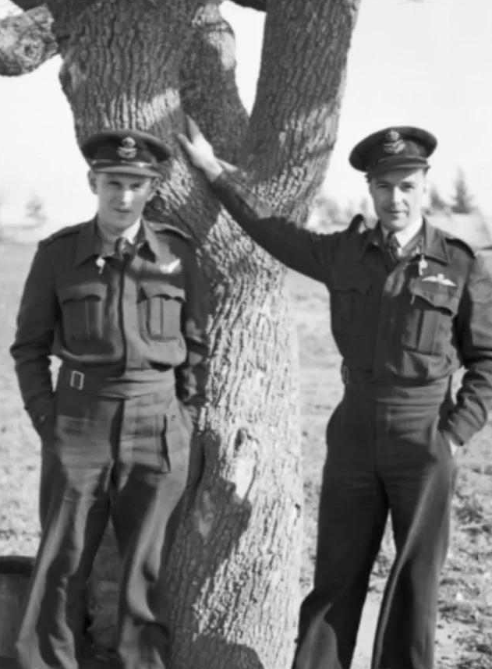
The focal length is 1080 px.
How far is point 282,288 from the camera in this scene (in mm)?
4802

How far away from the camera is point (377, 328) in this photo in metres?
4.05

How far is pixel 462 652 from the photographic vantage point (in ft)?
17.9

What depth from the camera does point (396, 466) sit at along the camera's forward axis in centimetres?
404

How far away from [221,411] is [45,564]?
0.98 m

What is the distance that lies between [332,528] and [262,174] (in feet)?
4.95

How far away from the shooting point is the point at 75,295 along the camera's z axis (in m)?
4.09

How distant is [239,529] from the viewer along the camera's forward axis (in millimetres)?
4538

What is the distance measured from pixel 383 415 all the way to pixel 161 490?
2.91 feet

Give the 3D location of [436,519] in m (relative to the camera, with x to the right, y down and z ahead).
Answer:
(0.72, 0.70, 4.07)

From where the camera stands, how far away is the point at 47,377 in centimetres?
421

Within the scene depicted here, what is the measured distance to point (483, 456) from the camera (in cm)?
962

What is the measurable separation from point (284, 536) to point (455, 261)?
139 cm

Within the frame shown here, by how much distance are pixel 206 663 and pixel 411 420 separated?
1.39 meters

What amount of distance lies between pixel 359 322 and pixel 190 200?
924 mm

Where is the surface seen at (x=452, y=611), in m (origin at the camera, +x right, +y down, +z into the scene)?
(1.16, 1.55, 6.03)

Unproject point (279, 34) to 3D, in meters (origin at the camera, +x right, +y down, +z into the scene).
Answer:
(0.14, -1.27, 4.61)

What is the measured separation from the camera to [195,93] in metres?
4.74
